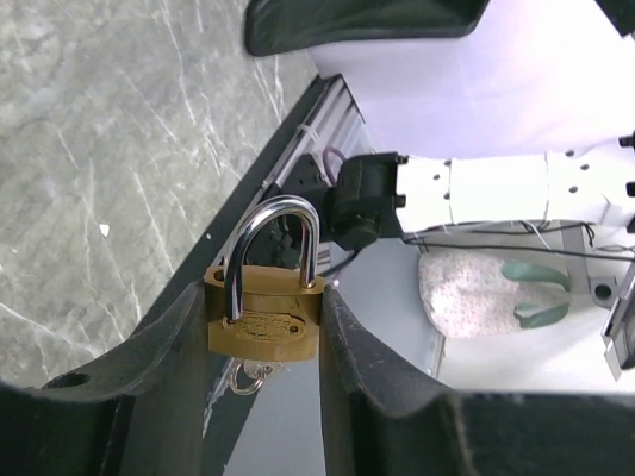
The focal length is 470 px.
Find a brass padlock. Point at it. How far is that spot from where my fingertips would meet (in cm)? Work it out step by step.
Where the fingertips would meet: pixel (270, 297), depth: about 14.9 cm
Brass padlock: pixel (262, 309), depth: about 14.2 cm
Forward = object depth - fingertip depth = 14.2 - 14.9 = -0.7 cm
Right of the fingertips: about -0.2 cm
Down from the fingertips: about 0.3 cm
Total distance = sqrt(forward^2 + right^2 + down^2) = sqrt((-0.7)^2 + (-0.2)^2 + 0.3^2) = 0.8 cm
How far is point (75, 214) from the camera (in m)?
0.34
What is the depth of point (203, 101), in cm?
46.8
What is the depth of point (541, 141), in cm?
68.9
